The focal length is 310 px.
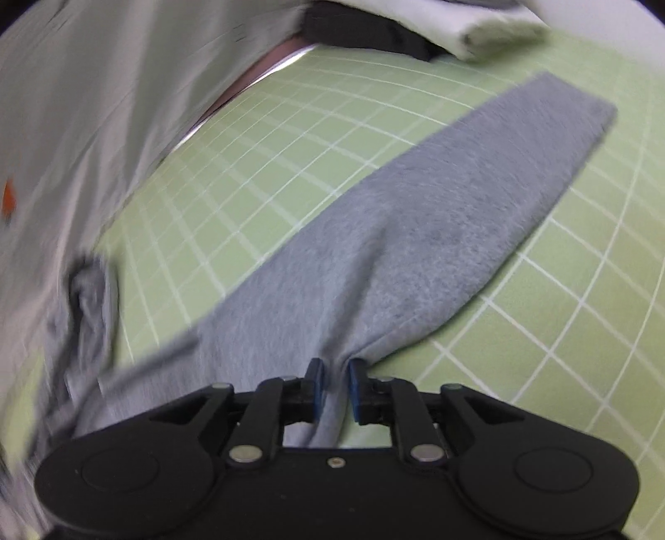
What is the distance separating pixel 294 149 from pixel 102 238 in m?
0.327

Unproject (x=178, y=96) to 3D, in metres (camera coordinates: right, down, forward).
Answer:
(-0.239, -0.282, 0.343)

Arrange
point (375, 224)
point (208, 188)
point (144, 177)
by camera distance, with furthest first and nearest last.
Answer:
point (144, 177) > point (208, 188) > point (375, 224)

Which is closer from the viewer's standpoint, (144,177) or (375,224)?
(375,224)

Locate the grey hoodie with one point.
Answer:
(415, 232)

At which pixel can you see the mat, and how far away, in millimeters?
[560, 332], 134 millimeters

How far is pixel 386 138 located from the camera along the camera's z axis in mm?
237

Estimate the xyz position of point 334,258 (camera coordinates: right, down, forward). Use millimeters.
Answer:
(-4, -19, 192)

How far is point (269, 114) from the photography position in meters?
0.325

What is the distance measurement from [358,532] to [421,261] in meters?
0.154

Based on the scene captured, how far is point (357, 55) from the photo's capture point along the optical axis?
0.341 meters

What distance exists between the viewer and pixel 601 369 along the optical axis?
4.61 inches

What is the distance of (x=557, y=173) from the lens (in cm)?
16.9

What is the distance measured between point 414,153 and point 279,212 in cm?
11.4

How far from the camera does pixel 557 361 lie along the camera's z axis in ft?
0.424

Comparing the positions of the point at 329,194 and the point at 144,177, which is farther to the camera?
the point at 144,177

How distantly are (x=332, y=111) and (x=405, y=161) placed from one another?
0.411 ft

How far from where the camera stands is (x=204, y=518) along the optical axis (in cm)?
3.6

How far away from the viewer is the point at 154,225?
30.3 cm
